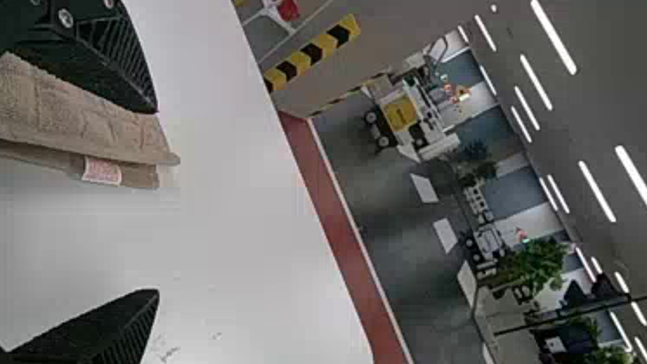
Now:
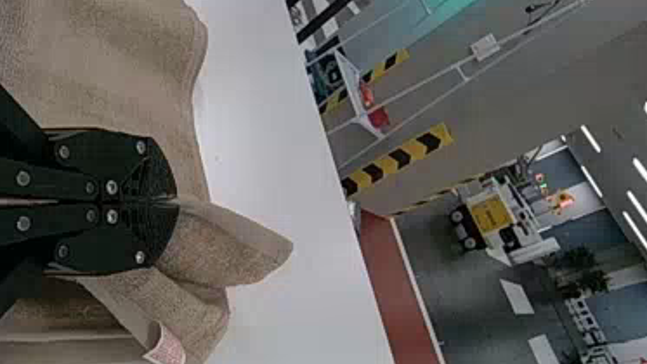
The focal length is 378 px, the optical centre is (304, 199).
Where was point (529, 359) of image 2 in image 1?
[434, 238]
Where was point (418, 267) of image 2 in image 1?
[338, 167]
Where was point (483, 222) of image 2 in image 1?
[394, 121]
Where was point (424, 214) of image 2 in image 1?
[340, 117]
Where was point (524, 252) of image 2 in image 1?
[431, 149]
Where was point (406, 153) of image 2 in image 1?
[318, 47]
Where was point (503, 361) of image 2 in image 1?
[413, 241]
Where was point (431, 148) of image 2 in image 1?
[341, 41]
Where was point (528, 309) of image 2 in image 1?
[433, 198]
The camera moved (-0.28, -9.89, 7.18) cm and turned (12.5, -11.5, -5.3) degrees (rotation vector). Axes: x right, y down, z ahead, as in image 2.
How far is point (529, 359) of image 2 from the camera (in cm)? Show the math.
In image 1: (434, 238)
Lens distortion: small
With the camera's turn undone = (434, 238) rotated by (-12.5, 11.5, 5.3) degrees = (528, 351)
Shift in y = 351 − 359 = -8 px, too small to triangulate
Depth by eye ≈ 511.3 cm
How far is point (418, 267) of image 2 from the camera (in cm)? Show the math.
In image 1: (338, 167)
Lens distortion: small
With the camera's turn undone = (338, 167) rotated by (-12.5, 11.5, 5.3) degrees = (417, 258)
Shift in y = 258 − 267 = -9 px, too small to triangulate
Depth by eye ≈ 334.7 cm
